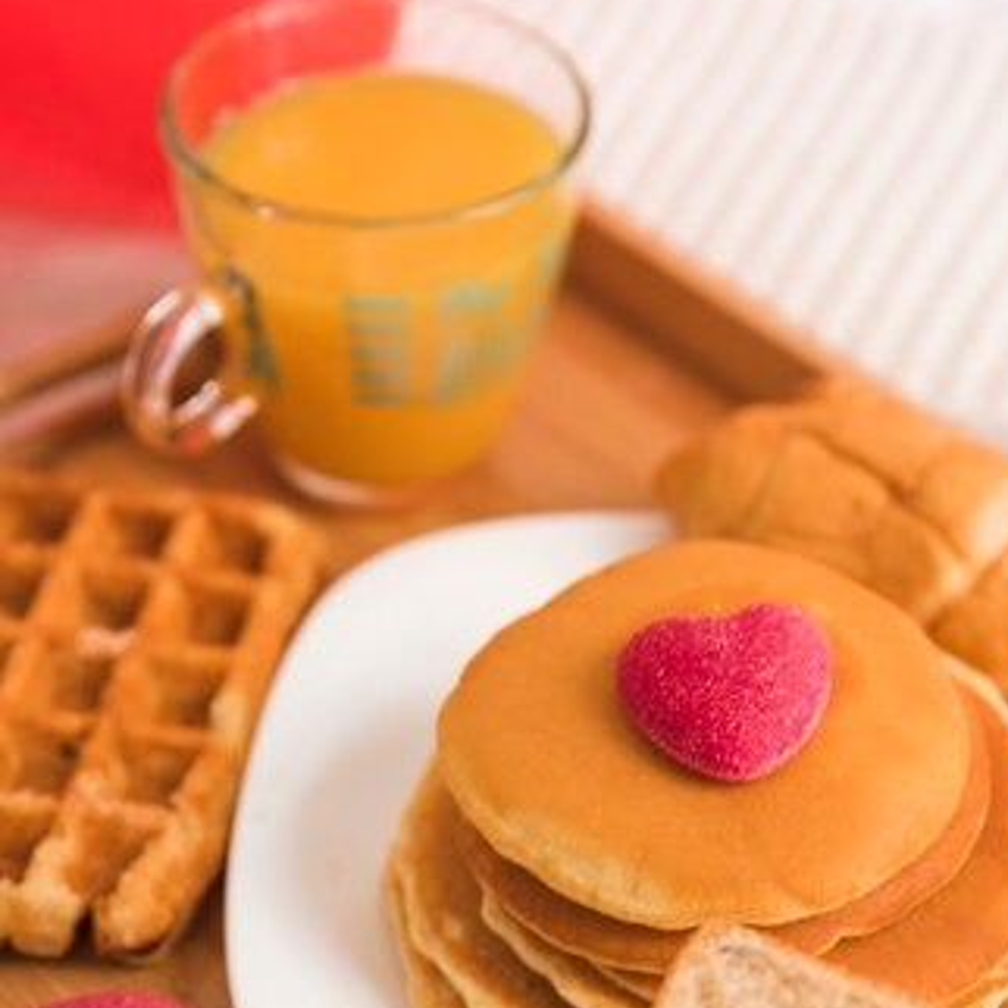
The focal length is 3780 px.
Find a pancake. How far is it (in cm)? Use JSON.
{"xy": [677, 818], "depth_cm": 68.7}
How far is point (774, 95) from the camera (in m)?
1.05
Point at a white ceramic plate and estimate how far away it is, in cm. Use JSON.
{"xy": [386, 740], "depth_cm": 77.4}
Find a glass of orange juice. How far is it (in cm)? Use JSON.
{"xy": [361, 236], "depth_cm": 80.4}
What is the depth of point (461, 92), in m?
0.86
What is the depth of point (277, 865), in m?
0.75
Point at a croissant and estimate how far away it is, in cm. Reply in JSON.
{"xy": [921, 530], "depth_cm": 78.4}
